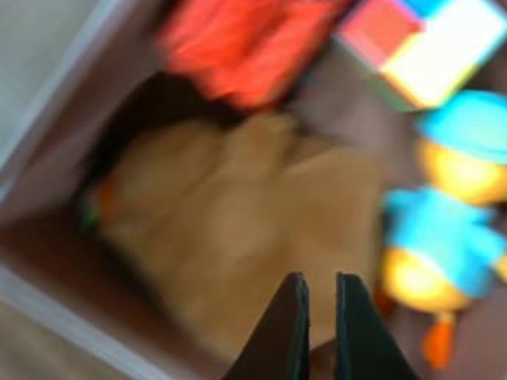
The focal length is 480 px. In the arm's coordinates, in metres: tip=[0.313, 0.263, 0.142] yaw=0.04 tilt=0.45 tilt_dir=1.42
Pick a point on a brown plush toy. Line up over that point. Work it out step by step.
Brown plush toy: at (239, 206)
Spot straight below the gripper: (302, 198)
Gap right in the picture ≈ -0.028 m
Gap up in the picture ≈ -0.003 m
Picture right, in the arm's axes = (cos(yaw), sin(yaw)) = (cos(0.04), sin(0.04)) = (0.999, 0.040)
Picture up, in the arm's axes = (-sin(yaw), cos(yaw)) = (-0.040, 0.999)
Move = gap right × picture right + gap up × picture up = -0.028 × (0.999, 0.040) + (-0.003) × (-0.040, 0.999) = (-0.028, -0.004) m
Goal = tip + move = (0.313, 0.263) + (-0.028, -0.004) = (0.285, 0.259) m
Distance to move = √((-0.028)² + (-0.004)²) = 0.028 m
Lined up already (within 0.02 m)? 0.028 ≥ 0.02, so no
